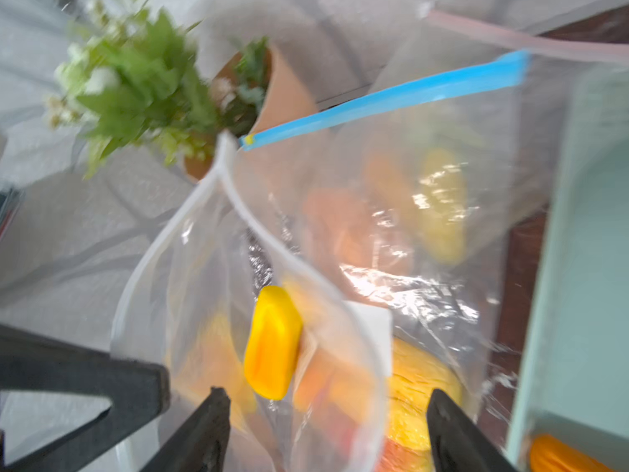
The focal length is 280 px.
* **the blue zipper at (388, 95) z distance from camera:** 17 centimetres
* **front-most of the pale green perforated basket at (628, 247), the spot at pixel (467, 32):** the pale green perforated basket at (628, 247)
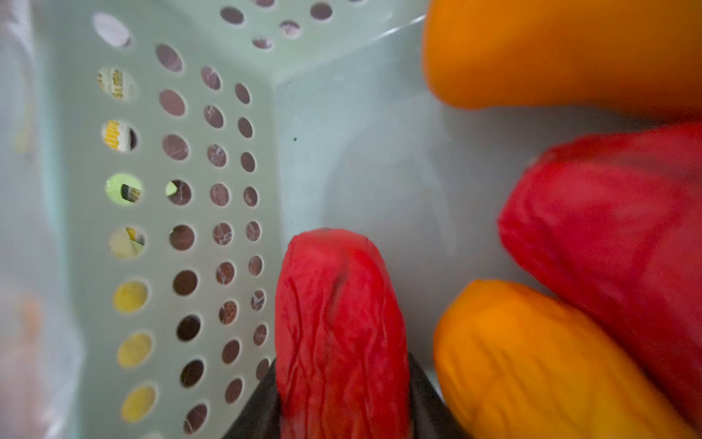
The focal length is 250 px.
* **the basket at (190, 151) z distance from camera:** 9 centimetres
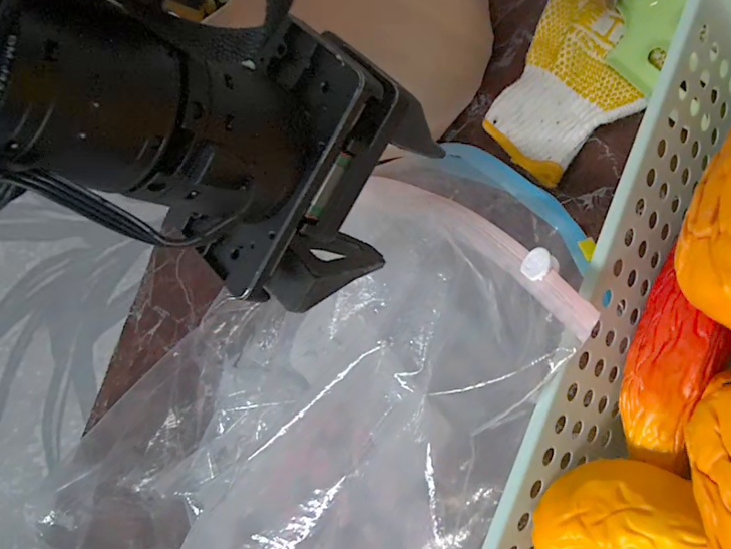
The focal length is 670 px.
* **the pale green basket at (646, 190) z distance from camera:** 30 centimetres
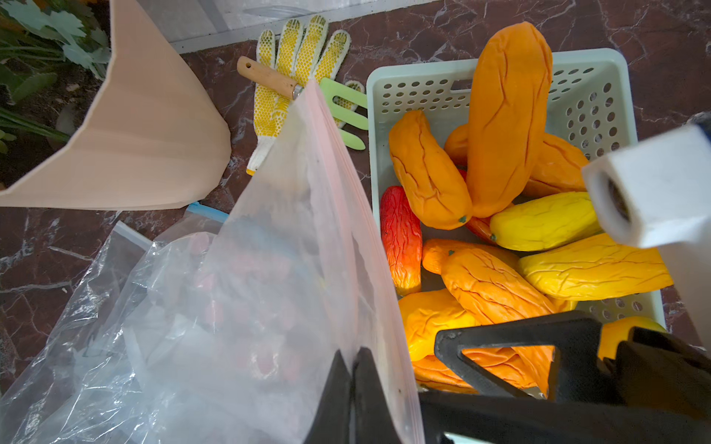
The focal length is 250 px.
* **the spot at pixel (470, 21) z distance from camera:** 34 centimetres
